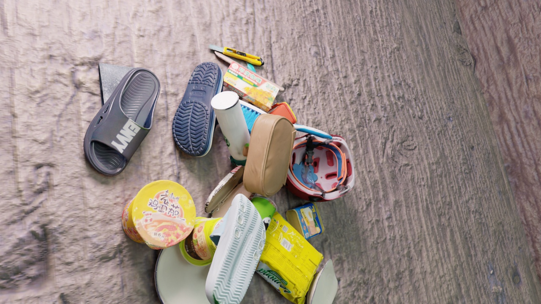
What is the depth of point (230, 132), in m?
0.950
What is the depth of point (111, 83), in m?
0.897
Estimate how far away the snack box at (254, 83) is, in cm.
109.3
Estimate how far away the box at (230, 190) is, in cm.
98.6
